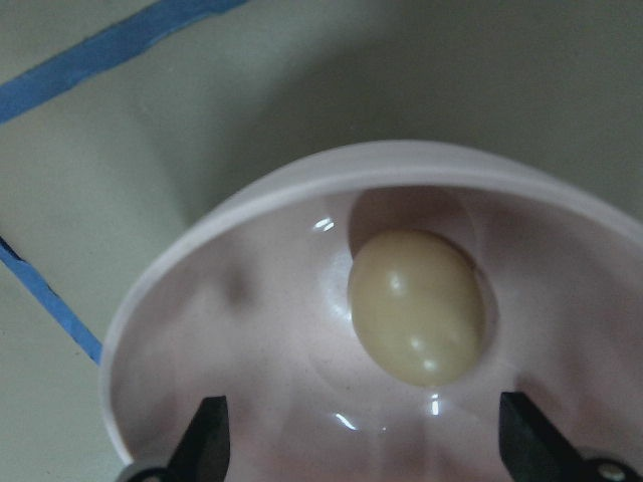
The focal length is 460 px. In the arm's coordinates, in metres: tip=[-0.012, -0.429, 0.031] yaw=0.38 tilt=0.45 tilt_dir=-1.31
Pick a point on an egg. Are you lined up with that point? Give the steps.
Egg: at (414, 290)
Spot straight below the gripper: (359, 353)
Error right in the image ~ 0.015 m
Error up in the image ~ 0.047 m
Image right, in the arm's axes = (cos(yaw), sin(yaw)) = (cos(0.38), sin(0.38)) = (0.929, 0.371)
Image up, in the arm's axes = (-sin(yaw), cos(yaw)) = (-0.371, 0.929)
Move = error right * image right + error up * image up = 0.015 * (0.929, 0.371) + 0.047 * (-0.371, 0.929) = (-0.004, 0.049) m
Target = tip + move = (-0.012, -0.429) + (-0.004, 0.049) = (-0.016, -0.380) m
Length of the move = sqrt((-0.004)**2 + 0.049**2) = 0.049 m
Lined up (within 0.02 m)? 0.049 >= 0.02, so no
